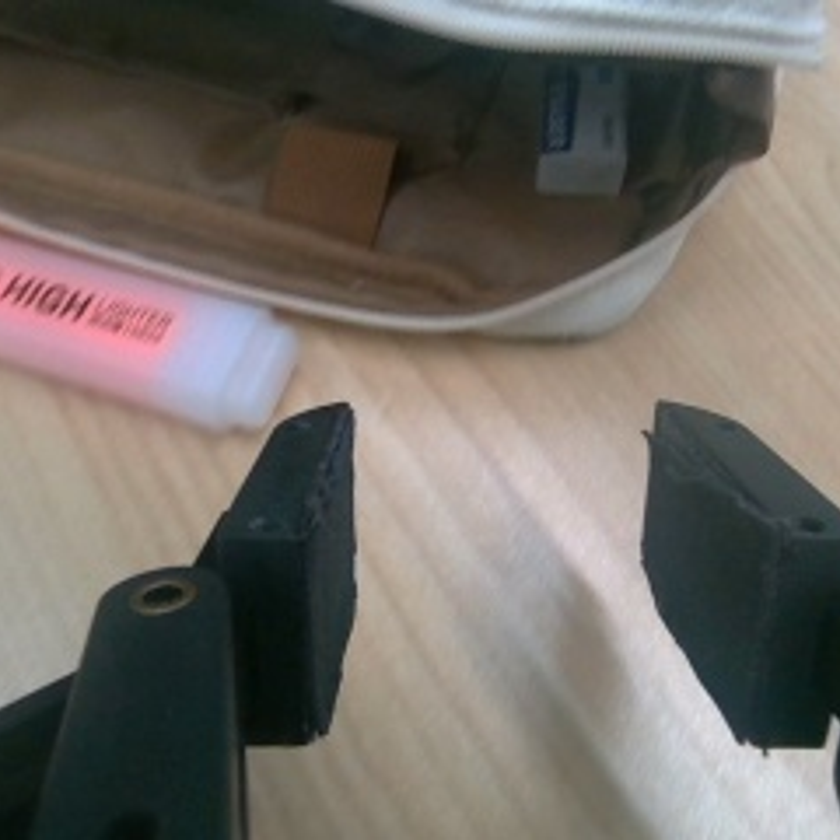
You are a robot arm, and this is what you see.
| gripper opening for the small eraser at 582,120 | 1.7 centimetres |
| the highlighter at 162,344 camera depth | 14.4 centimetres |
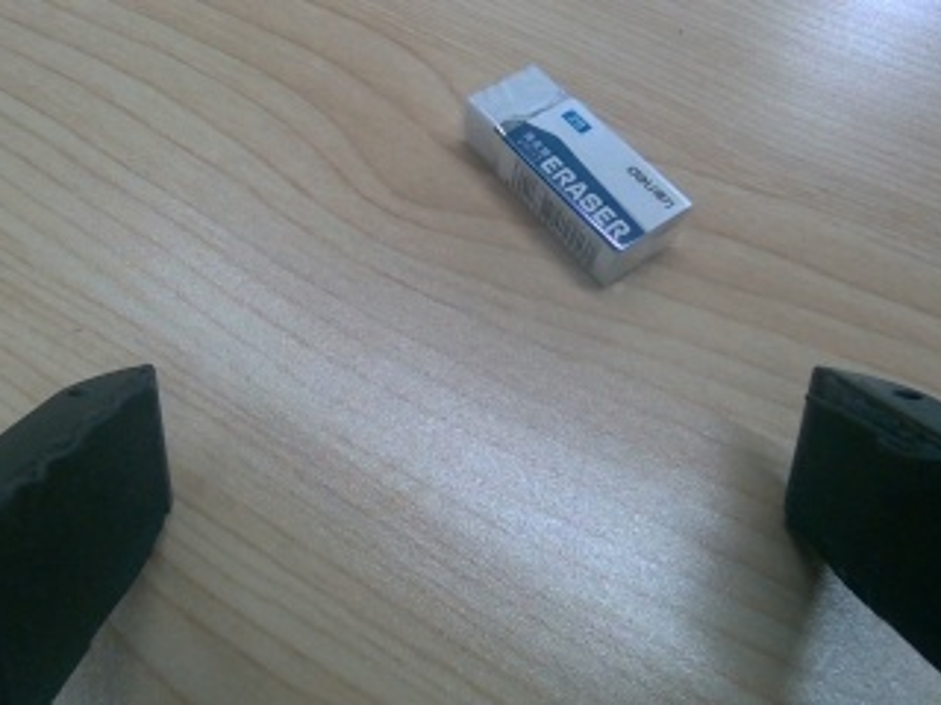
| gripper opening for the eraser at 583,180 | 2.0 centimetres |
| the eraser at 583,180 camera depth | 11.1 centimetres |
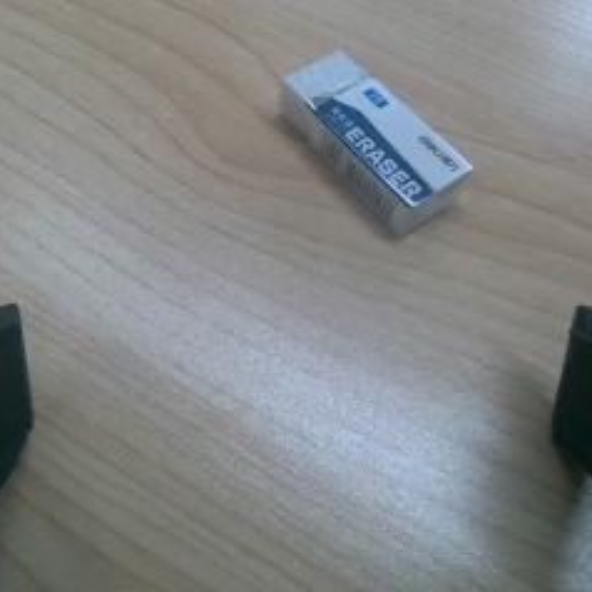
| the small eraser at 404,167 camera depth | 10.9 centimetres |
